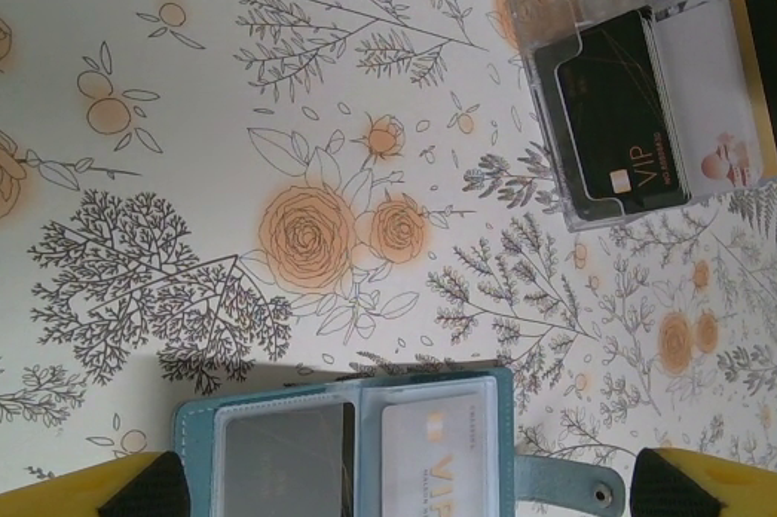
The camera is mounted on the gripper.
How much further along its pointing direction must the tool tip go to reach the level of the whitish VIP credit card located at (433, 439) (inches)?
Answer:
4.3 in
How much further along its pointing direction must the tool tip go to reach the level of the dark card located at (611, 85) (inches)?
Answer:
8.5 in
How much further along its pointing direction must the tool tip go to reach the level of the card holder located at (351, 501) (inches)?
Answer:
3.3 in
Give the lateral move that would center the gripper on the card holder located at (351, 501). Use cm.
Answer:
1.9 cm to the left
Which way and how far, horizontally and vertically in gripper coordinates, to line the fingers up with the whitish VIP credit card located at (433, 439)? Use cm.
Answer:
1.2 cm to the right; 9.3 cm down
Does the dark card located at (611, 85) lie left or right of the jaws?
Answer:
right
